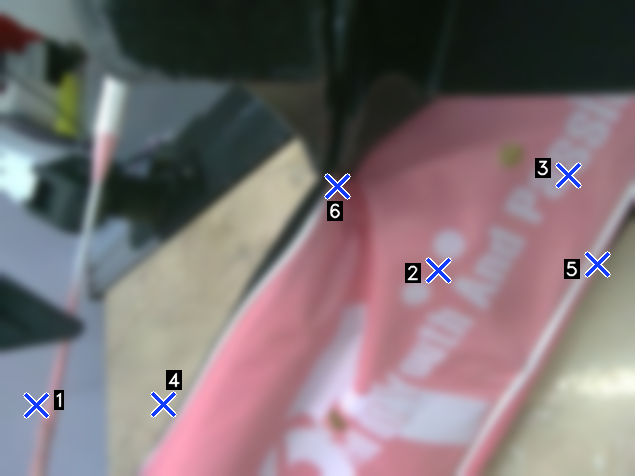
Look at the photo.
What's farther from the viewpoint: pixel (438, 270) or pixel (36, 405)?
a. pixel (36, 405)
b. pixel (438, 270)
a. pixel (36, 405)

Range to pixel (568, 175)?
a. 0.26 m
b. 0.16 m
b. 0.16 m

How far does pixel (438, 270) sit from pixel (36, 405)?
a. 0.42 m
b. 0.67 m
b. 0.67 m

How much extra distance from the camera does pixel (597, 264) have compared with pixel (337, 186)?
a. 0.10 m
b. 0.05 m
b. 0.05 m

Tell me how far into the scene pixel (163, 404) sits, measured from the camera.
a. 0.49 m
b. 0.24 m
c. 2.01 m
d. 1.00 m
a. 0.49 m

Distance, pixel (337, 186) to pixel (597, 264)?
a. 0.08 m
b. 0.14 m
b. 0.14 m

